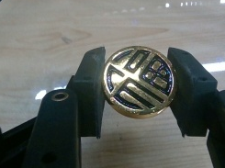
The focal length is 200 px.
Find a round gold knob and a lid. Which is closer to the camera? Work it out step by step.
Round gold knob: at (139, 83), depth ≈ 8.7 cm
Lid: at (60, 17), depth ≈ 18.7 cm
Compare the depths: 8.7 < 18.7
Answer: round gold knob
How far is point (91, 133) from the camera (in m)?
0.078
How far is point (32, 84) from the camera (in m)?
0.144
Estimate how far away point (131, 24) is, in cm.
19.0
